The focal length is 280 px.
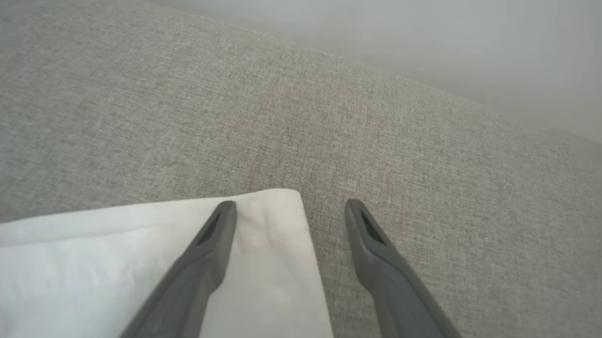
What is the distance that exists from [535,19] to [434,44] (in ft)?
0.27

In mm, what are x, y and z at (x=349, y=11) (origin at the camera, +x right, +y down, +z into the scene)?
(48, -154, 288)

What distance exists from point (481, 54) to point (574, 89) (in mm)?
108

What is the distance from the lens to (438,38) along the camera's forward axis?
28.6cm

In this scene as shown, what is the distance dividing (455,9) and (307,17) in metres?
0.14

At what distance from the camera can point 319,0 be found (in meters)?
0.29

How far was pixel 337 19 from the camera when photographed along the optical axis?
0.29 m

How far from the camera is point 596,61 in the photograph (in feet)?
0.84

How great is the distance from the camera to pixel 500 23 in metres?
0.26

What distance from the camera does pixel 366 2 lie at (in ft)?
0.91

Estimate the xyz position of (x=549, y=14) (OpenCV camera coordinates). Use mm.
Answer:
(212, -132, 240)

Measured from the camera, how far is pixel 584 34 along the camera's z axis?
0.796 ft

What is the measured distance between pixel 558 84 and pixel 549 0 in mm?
98

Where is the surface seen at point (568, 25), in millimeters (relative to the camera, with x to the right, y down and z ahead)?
(233, -125, 241)

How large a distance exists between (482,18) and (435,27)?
39mm

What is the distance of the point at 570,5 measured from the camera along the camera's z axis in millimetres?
229

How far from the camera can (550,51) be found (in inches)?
10.39

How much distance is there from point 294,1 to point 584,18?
0.26 metres
